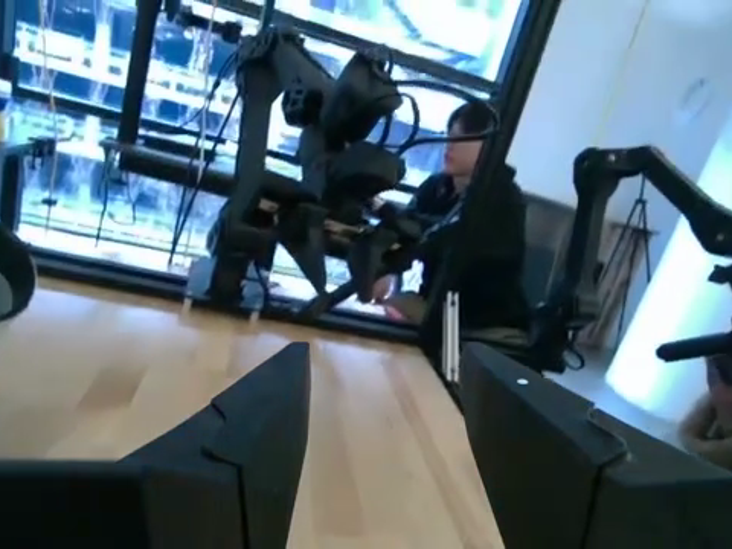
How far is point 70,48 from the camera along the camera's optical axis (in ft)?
9.302

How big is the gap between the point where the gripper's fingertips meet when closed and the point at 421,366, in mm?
718

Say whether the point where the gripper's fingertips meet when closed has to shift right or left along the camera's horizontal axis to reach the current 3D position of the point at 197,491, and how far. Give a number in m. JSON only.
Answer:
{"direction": "left", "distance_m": 0.019}

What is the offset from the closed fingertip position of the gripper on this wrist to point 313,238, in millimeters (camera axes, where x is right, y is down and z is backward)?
(-52, -53, -338)

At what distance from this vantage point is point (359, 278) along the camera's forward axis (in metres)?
0.487

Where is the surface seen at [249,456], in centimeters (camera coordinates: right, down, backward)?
(-1.4, 2.2, -5.9)

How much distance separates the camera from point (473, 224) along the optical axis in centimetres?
82.7

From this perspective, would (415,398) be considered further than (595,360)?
No

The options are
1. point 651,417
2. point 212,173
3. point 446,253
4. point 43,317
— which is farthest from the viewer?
point 651,417

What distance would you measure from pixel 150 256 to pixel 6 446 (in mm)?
515

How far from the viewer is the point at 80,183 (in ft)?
9.213

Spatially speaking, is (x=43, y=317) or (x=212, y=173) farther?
(x=212, y=173)

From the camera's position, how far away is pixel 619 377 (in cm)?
353.3

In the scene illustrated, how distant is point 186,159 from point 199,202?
10.9cm

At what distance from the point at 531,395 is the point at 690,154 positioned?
150.81 inches

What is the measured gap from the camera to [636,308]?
3.834 m

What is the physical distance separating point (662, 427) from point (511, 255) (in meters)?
2.344

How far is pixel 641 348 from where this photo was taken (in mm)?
3449

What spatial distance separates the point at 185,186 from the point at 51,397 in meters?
0.841

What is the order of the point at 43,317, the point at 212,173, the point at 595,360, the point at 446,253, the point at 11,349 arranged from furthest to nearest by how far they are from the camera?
the point at 595,360, the point at 212,173, the point at 446,253, the point at 43,317, the point at 11,349

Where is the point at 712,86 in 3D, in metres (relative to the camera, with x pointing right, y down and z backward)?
(2.111, -1.149, -3.117)

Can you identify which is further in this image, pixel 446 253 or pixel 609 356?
pixel 609 356

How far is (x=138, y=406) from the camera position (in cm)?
50.3

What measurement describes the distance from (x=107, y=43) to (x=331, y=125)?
121.05 inches

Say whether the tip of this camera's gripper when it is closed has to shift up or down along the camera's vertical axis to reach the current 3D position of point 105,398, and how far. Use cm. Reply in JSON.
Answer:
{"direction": "down", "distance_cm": 11.1}

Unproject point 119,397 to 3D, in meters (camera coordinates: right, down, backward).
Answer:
(-0.264, 0.131, -0.510)

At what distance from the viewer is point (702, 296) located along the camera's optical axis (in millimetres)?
3151
